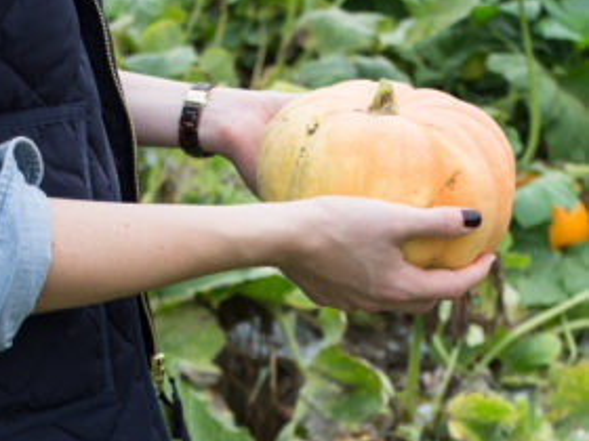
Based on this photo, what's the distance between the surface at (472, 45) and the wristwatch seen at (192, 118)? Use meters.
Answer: 1.48 m
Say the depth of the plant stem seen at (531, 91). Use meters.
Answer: 2.68 m
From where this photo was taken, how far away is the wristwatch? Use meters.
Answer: 1.55 m
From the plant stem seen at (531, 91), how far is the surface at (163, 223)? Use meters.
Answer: 1.53 m
